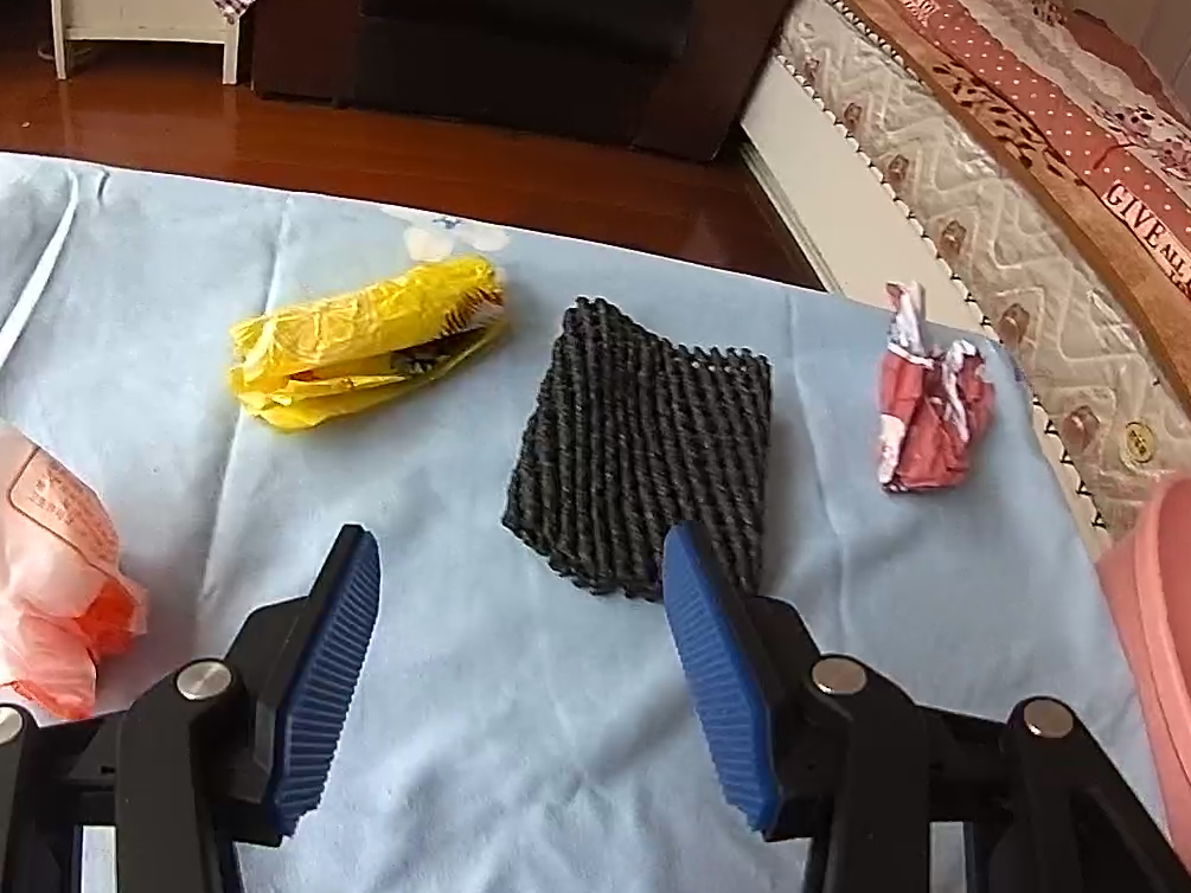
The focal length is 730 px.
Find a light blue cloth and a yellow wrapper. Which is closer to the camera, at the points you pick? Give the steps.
Light blue cloth: at (520, 887), depth ≈ 14.2 cm
Yellow wrapper: at (309, 363), depth ≈ 21.0 cm
Depths: 14.2 < 21.0
Answer: light blue cloth
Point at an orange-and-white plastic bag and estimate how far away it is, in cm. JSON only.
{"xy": [20, 528], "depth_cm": 13.3}
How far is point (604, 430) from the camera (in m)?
0.23
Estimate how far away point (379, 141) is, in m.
1.20
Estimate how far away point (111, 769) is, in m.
0.06
